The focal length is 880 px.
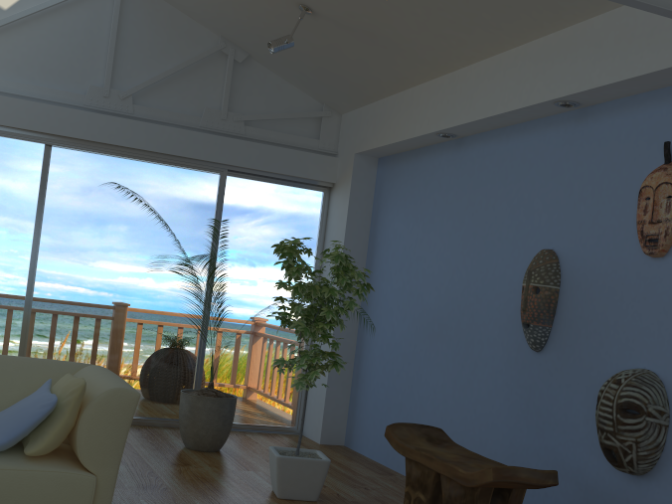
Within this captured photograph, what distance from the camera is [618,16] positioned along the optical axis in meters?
4.08

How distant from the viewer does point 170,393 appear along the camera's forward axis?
650cm

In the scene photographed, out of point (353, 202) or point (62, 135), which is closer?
point (62, 135)

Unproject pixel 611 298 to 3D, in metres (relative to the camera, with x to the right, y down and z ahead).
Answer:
(1.28, 0.22, 4.15)

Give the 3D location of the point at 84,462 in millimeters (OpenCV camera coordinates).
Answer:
(-944, 793, 3261)

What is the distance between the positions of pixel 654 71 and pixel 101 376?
8.71 ft

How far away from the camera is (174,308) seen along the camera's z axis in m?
6.52

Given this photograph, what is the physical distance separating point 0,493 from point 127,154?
365cm

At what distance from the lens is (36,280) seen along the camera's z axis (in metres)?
6.14

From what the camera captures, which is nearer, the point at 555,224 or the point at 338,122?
the point at 555,224

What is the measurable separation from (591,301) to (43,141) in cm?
391

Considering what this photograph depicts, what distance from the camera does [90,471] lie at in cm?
328

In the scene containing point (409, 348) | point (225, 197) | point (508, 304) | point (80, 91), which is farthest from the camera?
point (225, 197)

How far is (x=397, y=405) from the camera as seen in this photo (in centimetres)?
595

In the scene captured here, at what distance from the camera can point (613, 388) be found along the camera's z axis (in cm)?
383

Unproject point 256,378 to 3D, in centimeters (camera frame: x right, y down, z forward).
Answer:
(-62, 98, 682)

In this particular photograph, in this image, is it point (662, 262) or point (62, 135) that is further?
point (62, 135)

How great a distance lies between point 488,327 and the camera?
5063mm

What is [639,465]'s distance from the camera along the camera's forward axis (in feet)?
12.3

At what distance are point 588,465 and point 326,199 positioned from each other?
346 cm

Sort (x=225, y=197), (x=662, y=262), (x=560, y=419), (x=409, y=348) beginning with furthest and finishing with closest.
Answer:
(x=225, y=197) > (x=409, y=348) > (x=560, y=419) > (x=662, y=262)

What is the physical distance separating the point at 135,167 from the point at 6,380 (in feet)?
9.51

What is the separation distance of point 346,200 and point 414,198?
0.74m
